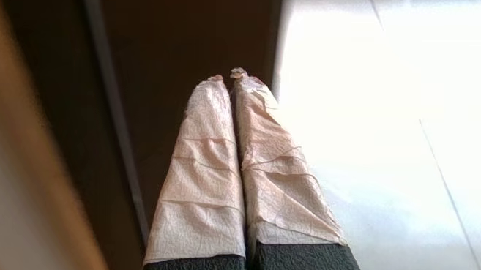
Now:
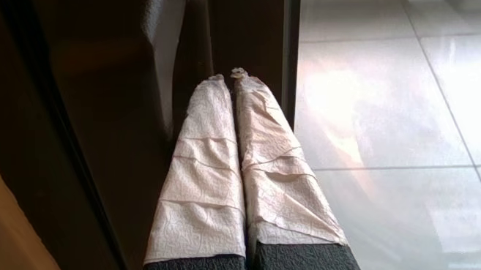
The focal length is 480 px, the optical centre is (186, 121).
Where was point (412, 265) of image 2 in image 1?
[360, 211]
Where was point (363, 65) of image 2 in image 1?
[317, 26]
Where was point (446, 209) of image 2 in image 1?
[392, 160]
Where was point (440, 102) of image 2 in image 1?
[388, 61]
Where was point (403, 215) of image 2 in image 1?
[353, 166]
